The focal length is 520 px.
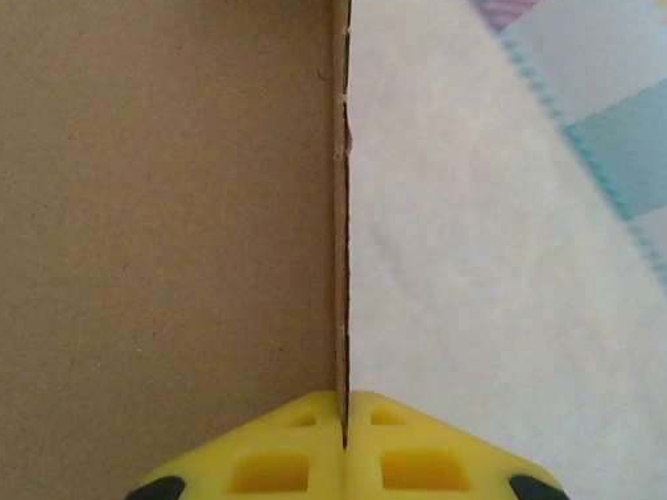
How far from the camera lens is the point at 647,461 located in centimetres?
32.1

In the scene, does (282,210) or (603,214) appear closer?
(282,210)

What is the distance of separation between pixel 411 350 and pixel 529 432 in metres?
0.086

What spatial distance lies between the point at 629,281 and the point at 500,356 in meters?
0.145

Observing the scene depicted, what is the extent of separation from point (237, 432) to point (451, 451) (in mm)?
31

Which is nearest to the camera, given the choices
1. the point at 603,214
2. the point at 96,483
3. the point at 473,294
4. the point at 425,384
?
the point at 96,483

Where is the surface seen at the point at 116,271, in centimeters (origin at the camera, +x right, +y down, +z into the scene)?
(-5.5, 0.5, 13.2)

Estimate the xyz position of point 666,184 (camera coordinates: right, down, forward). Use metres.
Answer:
(0.238, -0.047, 0.365)

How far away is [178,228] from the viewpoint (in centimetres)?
13.1

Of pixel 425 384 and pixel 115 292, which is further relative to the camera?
pixel 425 384

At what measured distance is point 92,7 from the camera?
0.446 feet

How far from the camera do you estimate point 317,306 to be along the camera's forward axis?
130mm

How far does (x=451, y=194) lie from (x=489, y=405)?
113 mm

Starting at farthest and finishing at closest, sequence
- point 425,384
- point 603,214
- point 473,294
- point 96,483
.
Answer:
point 603,214 → point 473,294 → point 425,384 → point 96,483

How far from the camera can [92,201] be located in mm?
133

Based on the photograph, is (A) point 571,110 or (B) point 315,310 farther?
(A) point 571,110

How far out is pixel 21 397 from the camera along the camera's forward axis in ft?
0.424

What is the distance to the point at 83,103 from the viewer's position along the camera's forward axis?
13.4 centimetres

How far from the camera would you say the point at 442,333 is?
260 millimetres

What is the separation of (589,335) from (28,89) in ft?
1.041

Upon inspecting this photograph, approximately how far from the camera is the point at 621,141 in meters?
0.365

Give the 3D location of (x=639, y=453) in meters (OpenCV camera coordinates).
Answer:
(0.187, 0.124, 0.318)
